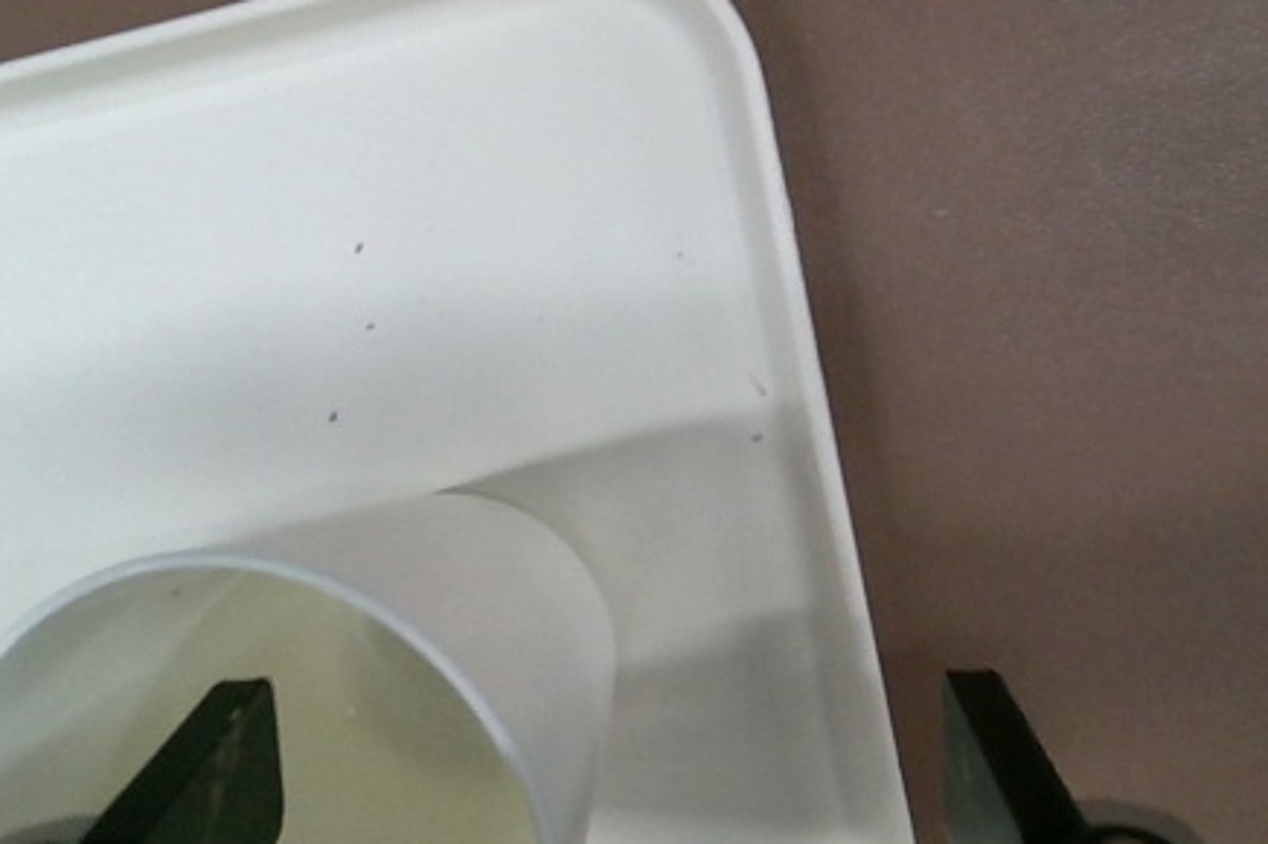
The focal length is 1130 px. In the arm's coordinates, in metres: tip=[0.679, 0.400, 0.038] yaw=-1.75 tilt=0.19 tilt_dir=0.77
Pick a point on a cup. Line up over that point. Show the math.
Cup: pixel (428, 635)
Where the gripper would land: (610, 694)
Gap right in the image: about -0.014 m
Gap up in the image: about 0.019 m
Image right, in the arm's axes = (cos(yaw), sin(yaw)) = (cos(-1.75), sin(-1.75)) = (-0.178, -0.984)
Image up, in the arm's axes = (-sin(yaw), cos(yaw)) = (0.984, -0.178)
Move = gap right * image right + gap up * image up = -0.014 * (-0.178, -0.984) + 0.019 * (0.984, -0.178) = (0.021, 0.010) m
Goal = tip + move = (0.679, 0.400) + (0.021, 0.010) = (0.700, 0.410) m
Distance to move = sqrt(0.021^2 + 0.010^2) = 0.023 m
Already lined up (within 0.02 m)? 0.023 >= 0.02, so no
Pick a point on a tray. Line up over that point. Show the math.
Tray: pixel (428, 222)
Where the gripper would land: (610, 694)
Gap right in the image: about -0.039 m
Gap up in the image: about 0.071 m
Image right, in the arm's axes = (cos(yaw), sin(yaw)) = (cos(-1.75), sin(-1.75)) = (-0.178, -0.984)
Image up, in the arm's axes = (-sin(yaw), cos(yaw)) = (0.984, -0.178)
Move = gap right * image right + gap up * image up = -0.039 * (-0.178, -0.984) + 0.071 * (0.984, -0.178) = (0.077, 0.026) m
Goal = tip + move = (0.679, 0.400) + (0.077, 0.026) = (0.756, 0.426) m
Distance to move = sqrt(0.077^2 + 0.026^2) = 0.081 m
Already lined up (within 0.02 m)? 0.081 >= 0.02, so no
